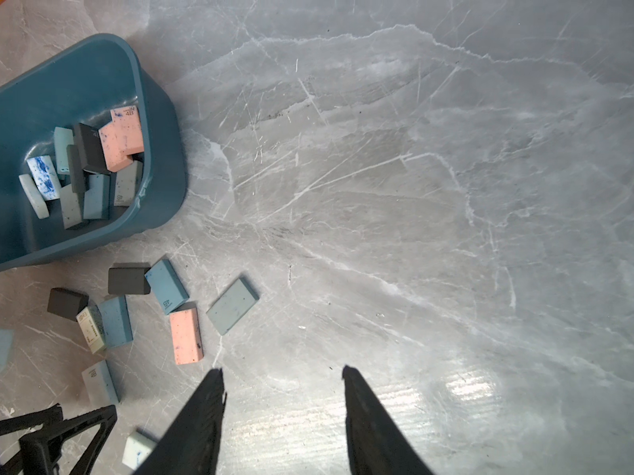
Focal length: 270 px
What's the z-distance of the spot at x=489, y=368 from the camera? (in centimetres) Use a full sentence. From the viewpoint of this photo, the spot at x=489, y=368 is 20.9 centimetres away.
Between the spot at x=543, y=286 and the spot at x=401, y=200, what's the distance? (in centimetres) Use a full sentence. Going straight from the spot at x=543, y=286 to the spot at x=401, y=200 covers 10.9 centimetres.
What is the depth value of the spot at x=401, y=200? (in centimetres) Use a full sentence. The spot at x=401, y=200 lies at roughly 22.5 centimetres from the camera.
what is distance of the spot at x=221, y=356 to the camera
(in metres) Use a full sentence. From the lens, the spot at x=221, y=356 is about 0.238 metres away.
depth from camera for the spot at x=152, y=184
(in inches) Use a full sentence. The distance between the lens and the spot at x=152, y=184 is 7.6 inches.
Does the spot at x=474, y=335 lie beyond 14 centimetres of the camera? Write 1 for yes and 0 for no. 1
